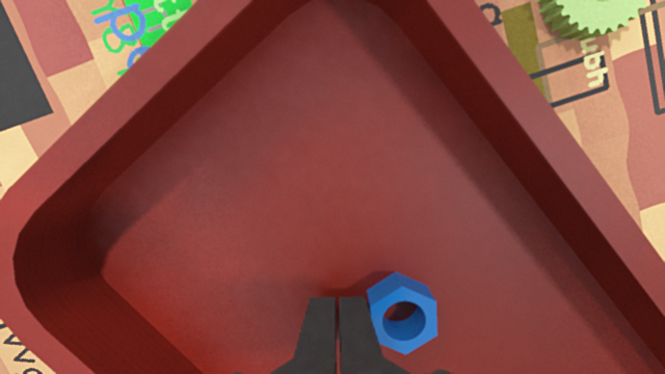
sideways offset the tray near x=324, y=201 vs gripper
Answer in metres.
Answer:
left 0.004
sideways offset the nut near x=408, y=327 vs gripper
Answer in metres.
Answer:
right 0.022
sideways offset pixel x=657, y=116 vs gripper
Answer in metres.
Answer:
right 0.097
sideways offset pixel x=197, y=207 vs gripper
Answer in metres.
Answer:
left 0.043
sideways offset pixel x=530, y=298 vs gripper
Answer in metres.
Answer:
right 0.062
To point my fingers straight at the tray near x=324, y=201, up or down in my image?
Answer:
up
